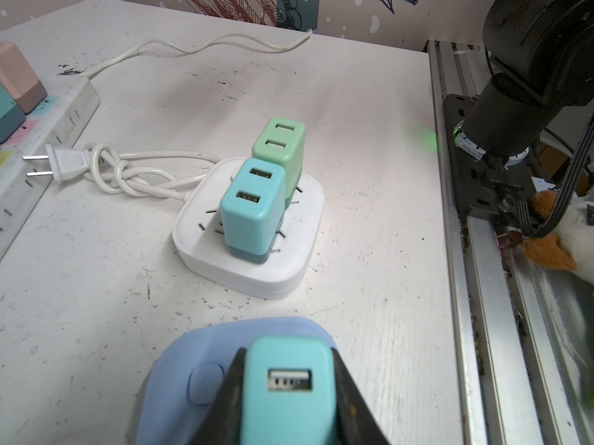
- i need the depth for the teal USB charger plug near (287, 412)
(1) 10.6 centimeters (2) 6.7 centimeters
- 2
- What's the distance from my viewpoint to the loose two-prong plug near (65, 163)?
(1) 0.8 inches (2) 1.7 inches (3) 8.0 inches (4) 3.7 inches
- 3
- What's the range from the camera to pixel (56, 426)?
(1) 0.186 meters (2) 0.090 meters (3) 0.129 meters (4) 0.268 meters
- 3
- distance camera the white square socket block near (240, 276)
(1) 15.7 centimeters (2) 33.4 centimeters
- 1
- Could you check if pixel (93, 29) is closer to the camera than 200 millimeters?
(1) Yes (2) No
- 2
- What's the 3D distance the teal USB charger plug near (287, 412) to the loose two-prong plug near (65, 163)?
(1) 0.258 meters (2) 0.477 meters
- 1
